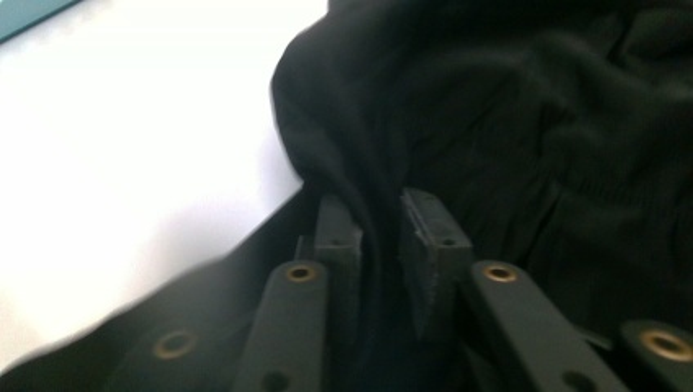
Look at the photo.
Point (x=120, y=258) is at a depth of 14.2 cm.
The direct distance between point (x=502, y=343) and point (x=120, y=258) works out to 14.5 cm.
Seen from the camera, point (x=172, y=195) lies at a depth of 15.6 cm.
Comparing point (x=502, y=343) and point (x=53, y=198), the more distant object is point (x=53, y=198).
